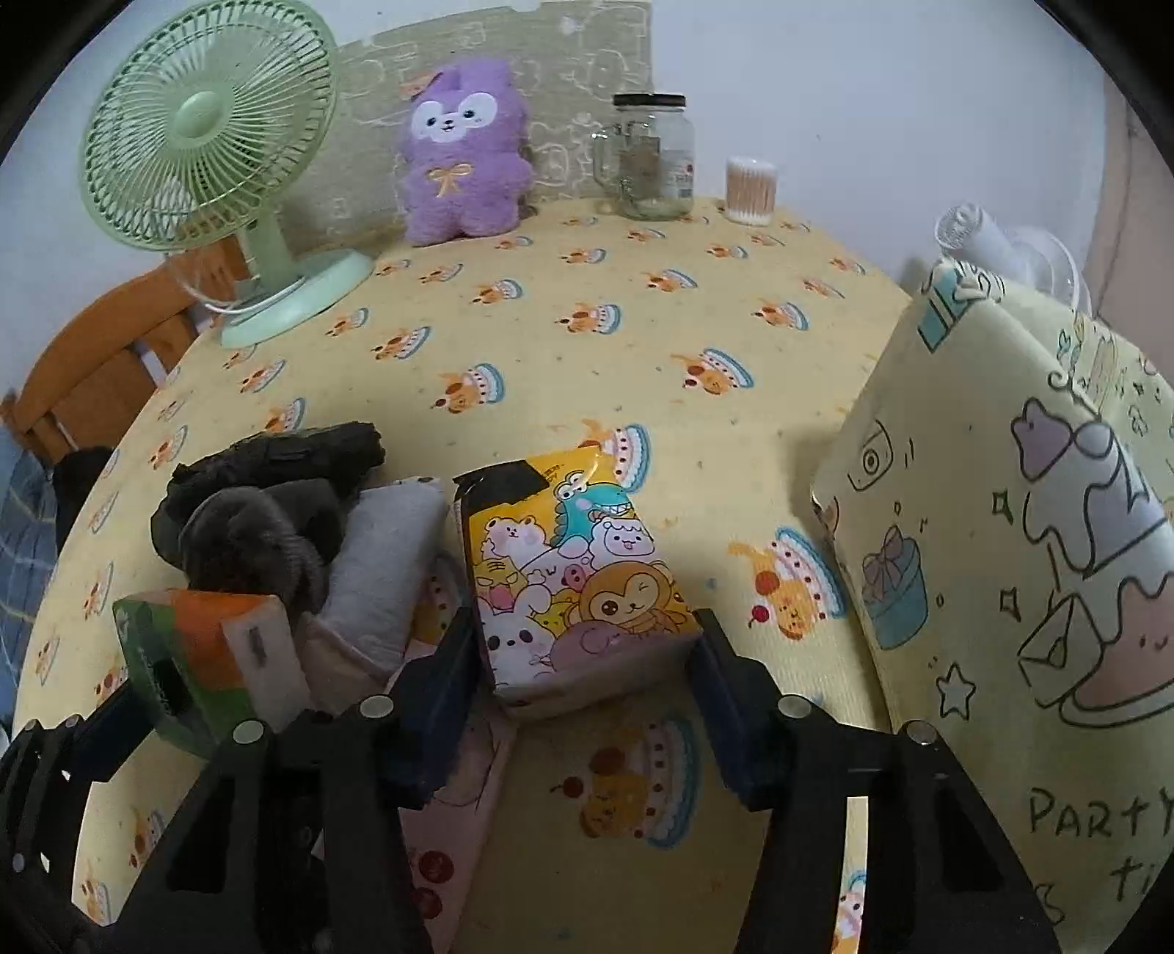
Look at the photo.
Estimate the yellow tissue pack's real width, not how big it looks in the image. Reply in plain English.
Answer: Just about 4.7 centimetres.
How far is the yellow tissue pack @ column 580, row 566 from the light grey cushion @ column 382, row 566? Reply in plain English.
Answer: Looks like 6.3 centimetres.
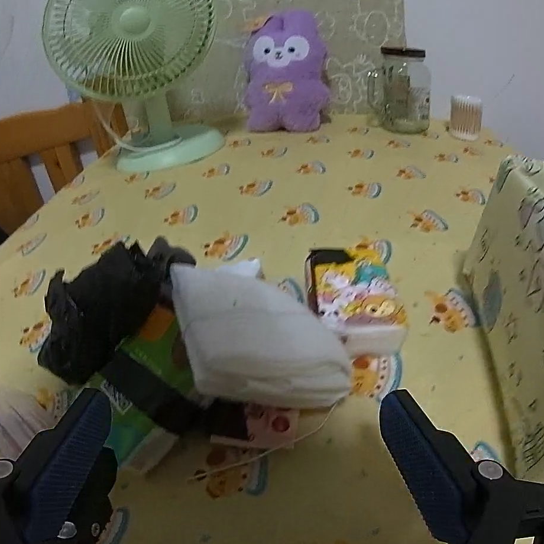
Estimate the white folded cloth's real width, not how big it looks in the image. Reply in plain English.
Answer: Just about 7.2 centimetres.
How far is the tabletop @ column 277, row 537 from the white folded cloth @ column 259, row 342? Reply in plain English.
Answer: Looks like 8.5 centimetres.
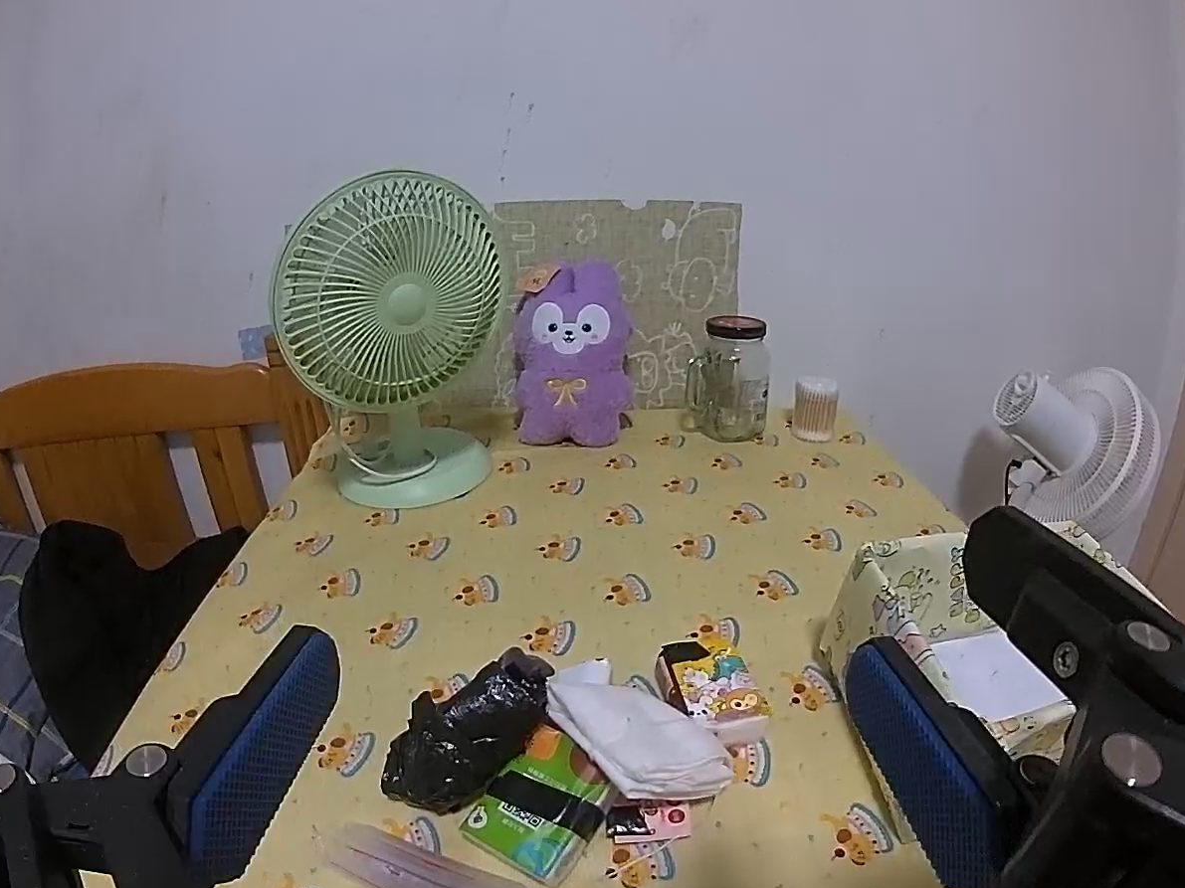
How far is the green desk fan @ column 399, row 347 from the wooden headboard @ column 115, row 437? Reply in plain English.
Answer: Looks like 64.6 centimetres.
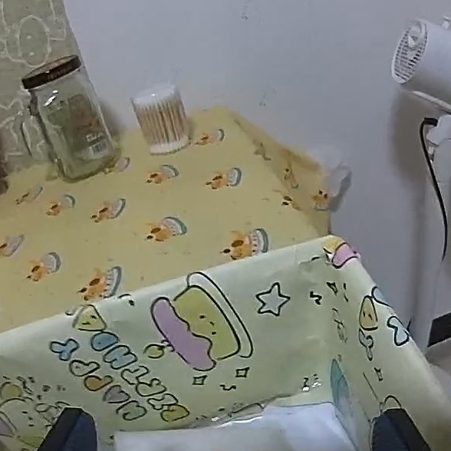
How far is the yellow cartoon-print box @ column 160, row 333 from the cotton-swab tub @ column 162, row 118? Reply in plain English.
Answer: Looks like 39.1 centimetres.
